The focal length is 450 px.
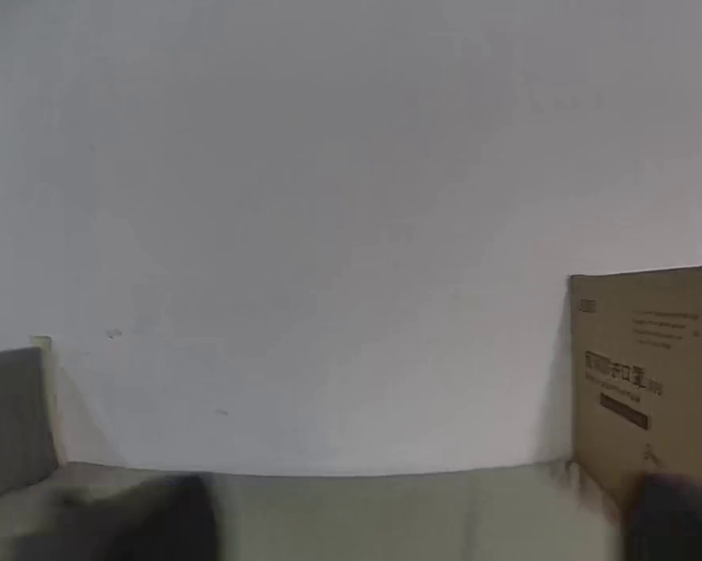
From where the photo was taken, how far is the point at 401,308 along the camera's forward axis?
111.4 centimetres

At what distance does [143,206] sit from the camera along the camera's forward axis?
1183 mm

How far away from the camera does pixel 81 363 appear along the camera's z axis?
119.6 centimetres

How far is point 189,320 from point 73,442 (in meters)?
0.595

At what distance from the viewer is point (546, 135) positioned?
3.533ft

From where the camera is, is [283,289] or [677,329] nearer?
[677,329]

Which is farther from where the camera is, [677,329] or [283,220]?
[283,220]

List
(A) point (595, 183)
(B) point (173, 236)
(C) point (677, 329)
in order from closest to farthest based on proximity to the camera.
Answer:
(C) point (677, 329) → (A) point (595, 183) → (B) point (173, 236)

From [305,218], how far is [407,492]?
2.365ft

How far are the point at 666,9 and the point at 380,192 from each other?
3.697 ft

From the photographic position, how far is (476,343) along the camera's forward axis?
3.593 ft

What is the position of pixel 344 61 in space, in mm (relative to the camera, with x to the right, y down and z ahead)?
(-31, -597, 1136)

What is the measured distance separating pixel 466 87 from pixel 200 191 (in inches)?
30.16

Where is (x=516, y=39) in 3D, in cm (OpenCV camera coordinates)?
(44.6, -68.5, 108.5)

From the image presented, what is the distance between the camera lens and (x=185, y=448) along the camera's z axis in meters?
1.158

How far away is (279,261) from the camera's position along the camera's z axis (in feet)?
3.754

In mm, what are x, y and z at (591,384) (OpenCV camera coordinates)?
(562, 250, 937)

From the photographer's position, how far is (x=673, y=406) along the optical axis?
1.925ft

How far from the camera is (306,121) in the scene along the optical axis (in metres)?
1.143

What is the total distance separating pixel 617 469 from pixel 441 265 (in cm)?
64.3

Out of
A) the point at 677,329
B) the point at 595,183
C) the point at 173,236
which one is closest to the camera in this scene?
the point at 677,329

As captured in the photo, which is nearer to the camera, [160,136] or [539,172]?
[539,172]

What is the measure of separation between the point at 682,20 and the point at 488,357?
1267 mm
